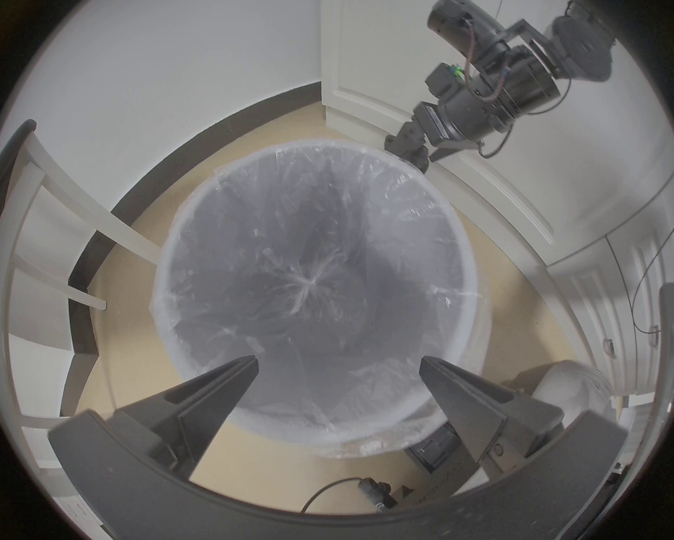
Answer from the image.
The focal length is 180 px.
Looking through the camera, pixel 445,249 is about 0.125 metres away.
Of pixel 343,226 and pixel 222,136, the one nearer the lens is pixel 343,226.
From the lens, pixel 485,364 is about 0.299 metres away.
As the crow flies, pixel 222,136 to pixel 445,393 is 0.796 metres.
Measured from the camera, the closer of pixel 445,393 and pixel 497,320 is pixel 445,393.
